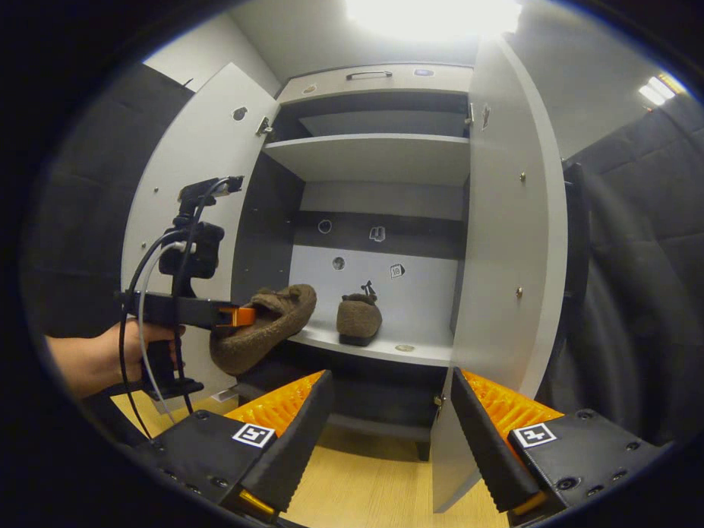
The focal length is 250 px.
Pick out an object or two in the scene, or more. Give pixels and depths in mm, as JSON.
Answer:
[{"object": "cabinet", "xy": [370, 155], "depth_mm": 510}]

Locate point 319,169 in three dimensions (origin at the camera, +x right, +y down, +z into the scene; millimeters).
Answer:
(-98, -293, 619)

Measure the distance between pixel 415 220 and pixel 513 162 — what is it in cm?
48.2

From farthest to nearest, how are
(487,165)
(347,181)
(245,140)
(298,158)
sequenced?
(347,181) → (298,158) → (245,140) → (487,165)

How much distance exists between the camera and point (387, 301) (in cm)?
65.6

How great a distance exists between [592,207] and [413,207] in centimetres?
84.4

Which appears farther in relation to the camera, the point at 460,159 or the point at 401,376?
the point at 401,376

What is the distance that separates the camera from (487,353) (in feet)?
0.583

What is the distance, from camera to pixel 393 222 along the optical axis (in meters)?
0.659

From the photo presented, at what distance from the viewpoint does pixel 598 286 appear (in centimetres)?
56.6

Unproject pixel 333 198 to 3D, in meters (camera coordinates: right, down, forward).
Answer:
(-0.059, -0.221, 0.708)

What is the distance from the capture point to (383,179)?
64.9cm

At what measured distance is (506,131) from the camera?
0.170 metres

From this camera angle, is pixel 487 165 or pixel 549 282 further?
pixel 487 165

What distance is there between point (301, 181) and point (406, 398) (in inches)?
29.35

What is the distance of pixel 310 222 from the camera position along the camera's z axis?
72.4 cm

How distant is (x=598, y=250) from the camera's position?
0.582m

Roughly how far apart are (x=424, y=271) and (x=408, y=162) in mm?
325
